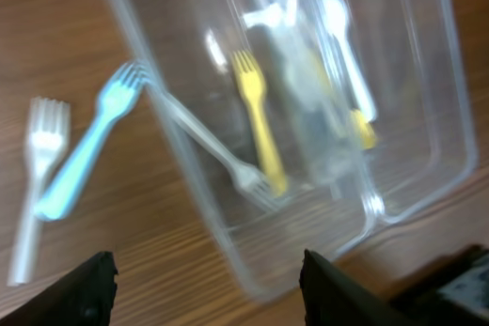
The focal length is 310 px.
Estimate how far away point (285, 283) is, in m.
0.359
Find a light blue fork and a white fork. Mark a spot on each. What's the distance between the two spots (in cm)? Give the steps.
Light blue fork: pixel (120, 91), depth ≈ 28.0 cm
White fork: pixel (47, 134), depth ≈ 26.3 cm
Offset across the image ≈ 7.2 cm
Depth offset = 28.0 − 26.3 = 1.7 cm
Distance = √(offset across the image² + depth offset²) = √(7.2² + 1.7²) = 7.4 cm
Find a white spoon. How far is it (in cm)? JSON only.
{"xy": [336, 7], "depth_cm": 32.1}
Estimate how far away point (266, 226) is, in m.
0.343
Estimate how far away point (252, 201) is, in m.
0.334
